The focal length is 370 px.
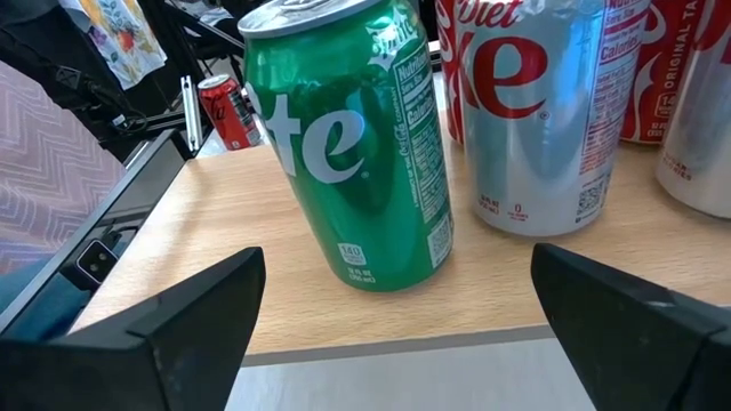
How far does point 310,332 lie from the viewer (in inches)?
6.63

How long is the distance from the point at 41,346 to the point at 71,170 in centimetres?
272.3

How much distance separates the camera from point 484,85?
0.459 ft

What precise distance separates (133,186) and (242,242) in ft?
0.415

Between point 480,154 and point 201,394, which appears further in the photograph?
point 480,154

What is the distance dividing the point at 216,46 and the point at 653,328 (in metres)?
0.867

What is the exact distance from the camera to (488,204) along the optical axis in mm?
181

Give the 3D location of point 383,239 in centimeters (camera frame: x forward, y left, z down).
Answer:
(15.0, -0.8, 1.4)

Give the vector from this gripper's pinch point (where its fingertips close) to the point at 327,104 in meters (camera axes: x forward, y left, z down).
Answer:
(0.004, 0.022, -0.049)

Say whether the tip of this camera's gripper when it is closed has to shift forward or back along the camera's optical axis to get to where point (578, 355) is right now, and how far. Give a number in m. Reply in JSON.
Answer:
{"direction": "back", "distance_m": 0.021}

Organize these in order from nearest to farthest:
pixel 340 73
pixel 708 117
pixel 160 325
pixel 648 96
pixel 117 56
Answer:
pixel 160 325
pixel 340 73
pixel 708 117
pixel 648 96
pixel 117 56

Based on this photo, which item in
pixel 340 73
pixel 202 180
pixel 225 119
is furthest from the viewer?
pixel 225 119

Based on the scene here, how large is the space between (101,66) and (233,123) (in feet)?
8.879

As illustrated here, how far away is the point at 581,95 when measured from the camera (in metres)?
0.133

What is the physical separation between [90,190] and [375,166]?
107.42 inches

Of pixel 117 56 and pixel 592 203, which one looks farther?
pixel 117 56

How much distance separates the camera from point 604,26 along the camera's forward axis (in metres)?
0.117

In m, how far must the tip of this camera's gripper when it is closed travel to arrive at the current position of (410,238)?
0.045

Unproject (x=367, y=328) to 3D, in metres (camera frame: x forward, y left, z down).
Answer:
(0.163, -0.001, 0.055)

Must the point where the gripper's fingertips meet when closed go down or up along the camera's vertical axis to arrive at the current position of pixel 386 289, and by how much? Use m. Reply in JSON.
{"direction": "down", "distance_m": 0.021}

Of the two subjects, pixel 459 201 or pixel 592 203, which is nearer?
pixel 592 203

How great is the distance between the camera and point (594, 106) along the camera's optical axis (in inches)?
5.36

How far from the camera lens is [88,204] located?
7.306 ft

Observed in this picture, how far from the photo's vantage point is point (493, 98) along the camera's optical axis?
0.142m

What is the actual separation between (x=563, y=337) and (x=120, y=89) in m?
3.331

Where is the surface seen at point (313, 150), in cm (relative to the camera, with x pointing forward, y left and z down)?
(12.5, 1.7, -1.8)

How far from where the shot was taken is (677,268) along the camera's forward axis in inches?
6.01
